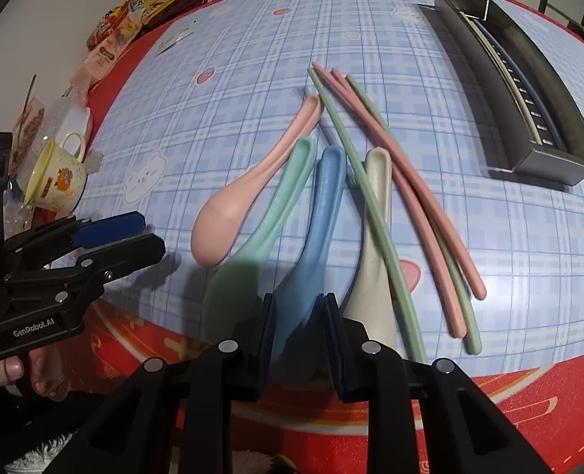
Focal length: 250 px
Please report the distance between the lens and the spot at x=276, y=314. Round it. 13 centimetres
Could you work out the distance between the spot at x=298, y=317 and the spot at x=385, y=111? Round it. 16 centimetres
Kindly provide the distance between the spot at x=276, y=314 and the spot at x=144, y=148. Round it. 24 centimetres
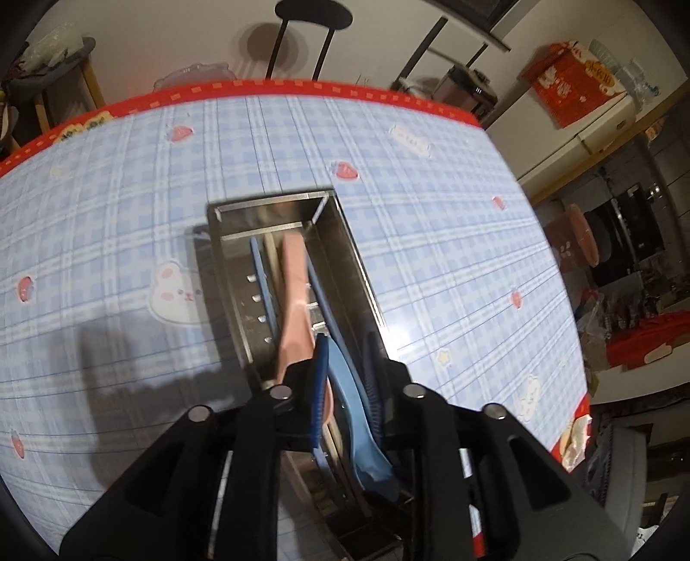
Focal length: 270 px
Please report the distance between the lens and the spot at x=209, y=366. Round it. 16 centimetres
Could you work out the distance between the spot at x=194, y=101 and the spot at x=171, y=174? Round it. 12 centimetres
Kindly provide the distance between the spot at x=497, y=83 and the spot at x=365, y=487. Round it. 198 centimetres
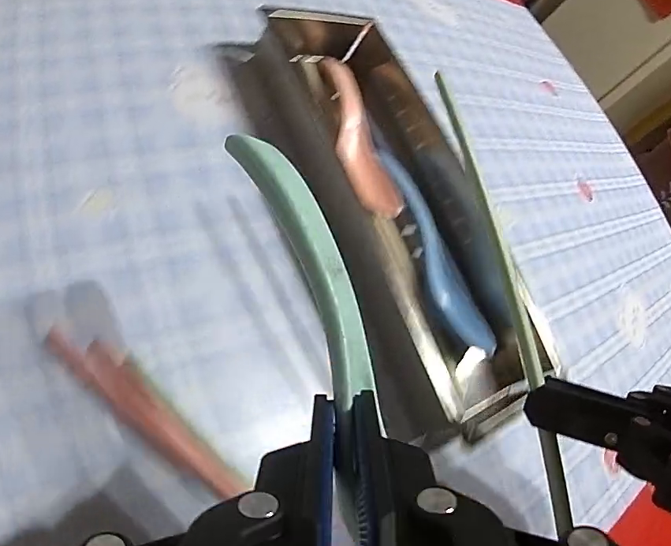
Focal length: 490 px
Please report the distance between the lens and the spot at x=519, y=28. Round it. 58 centimetres
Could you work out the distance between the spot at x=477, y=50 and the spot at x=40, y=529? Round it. 55 centimetres
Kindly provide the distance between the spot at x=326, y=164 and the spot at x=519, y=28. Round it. 49 centimetres
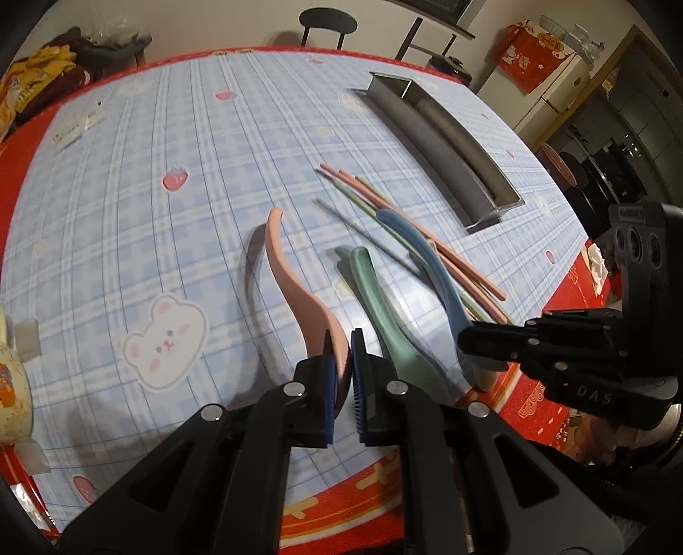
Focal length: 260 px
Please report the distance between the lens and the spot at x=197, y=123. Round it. 22 centimetres
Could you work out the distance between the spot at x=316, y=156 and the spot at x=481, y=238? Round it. 21 centimetres
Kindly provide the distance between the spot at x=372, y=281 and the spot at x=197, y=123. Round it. 25 centimetres
